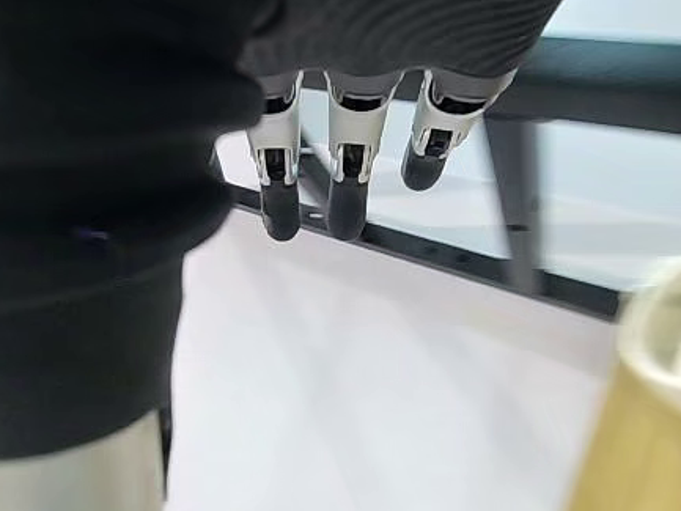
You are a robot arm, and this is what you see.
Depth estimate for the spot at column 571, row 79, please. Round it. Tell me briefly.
The spot at column 571, row 79 has a depth from the camera of 20 cm.
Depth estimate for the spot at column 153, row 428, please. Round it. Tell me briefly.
The spot at column 153, row 428 has a depth from the camera of 6 cm.
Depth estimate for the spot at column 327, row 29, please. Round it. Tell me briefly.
The spot at column 327, row 29 has a depth from the camera of 7 cm.
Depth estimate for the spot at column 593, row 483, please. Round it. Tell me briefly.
The spot at column 593, row 483 has a depth from the camera of 33 cm.
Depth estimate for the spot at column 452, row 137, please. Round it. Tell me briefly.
The spot at column 452, row 137 has a depth from the camera of 15 cm.
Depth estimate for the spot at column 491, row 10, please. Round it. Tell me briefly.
The spot at column 491, row 10 has a depth from the camera of 7 cm.
